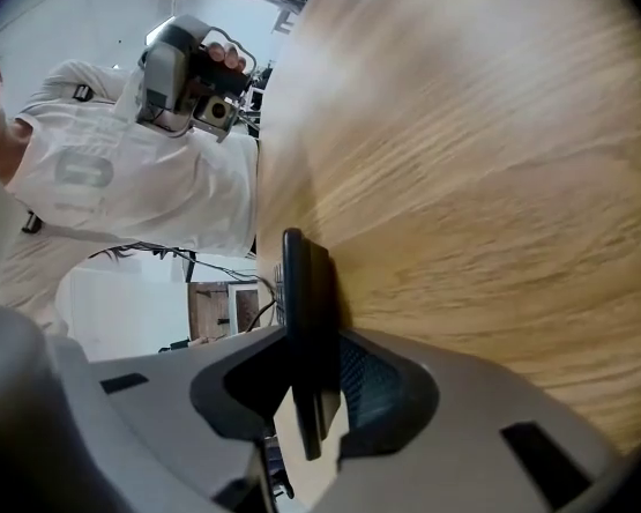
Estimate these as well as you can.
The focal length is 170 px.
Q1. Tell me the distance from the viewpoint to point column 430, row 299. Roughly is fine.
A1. The depth is 7 cm.

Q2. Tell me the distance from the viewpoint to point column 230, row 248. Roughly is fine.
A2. The depth is 50 cm.

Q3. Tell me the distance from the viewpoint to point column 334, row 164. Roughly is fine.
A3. The depth is 12 cm.

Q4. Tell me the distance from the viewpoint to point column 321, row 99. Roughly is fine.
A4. The depth is 13 cm.

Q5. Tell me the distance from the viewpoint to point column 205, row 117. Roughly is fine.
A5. The depth is 13 cm.

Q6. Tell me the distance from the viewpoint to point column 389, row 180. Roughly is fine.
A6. The depth is 8 cm.

